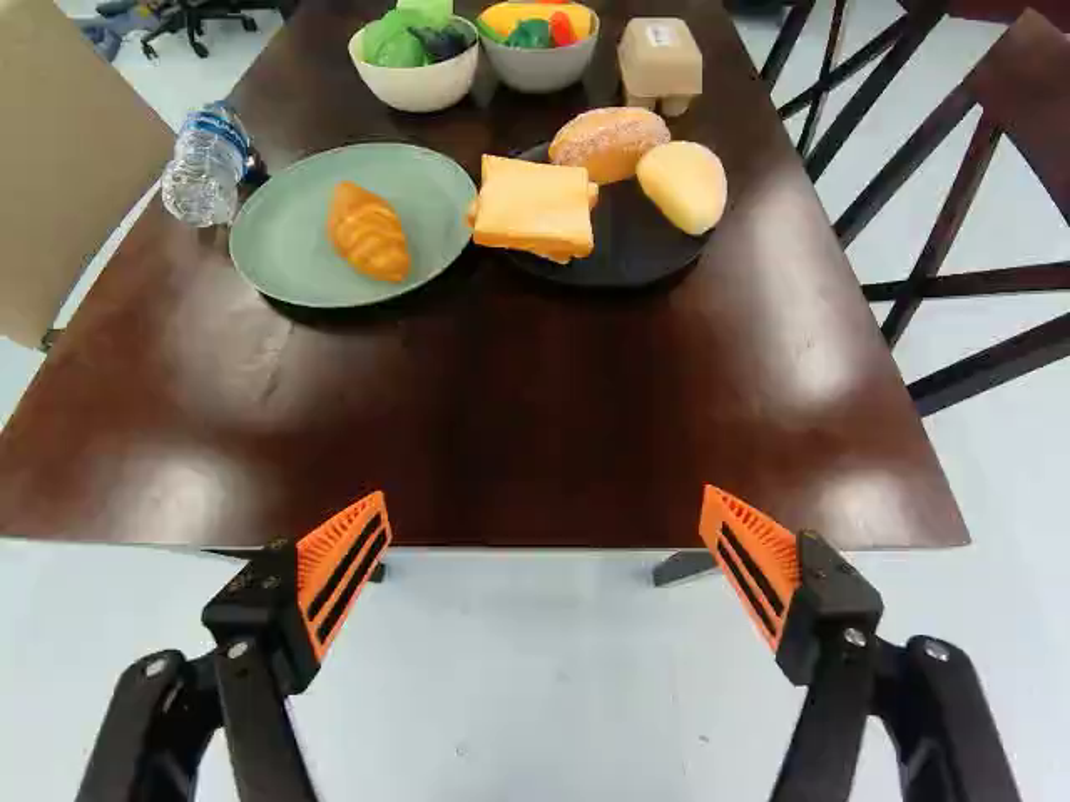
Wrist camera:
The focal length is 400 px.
Operator: Which side should I shove the green plate at (285, 254) from, right or left, so it slides out of the frame across the closer side edge?
Robot: right
Operator: Suppose someone pokes the croissant at (365, 233) so it slides left in the picture; does it go toward the centre or away from the centre of the frame?
Robot: away from the centre
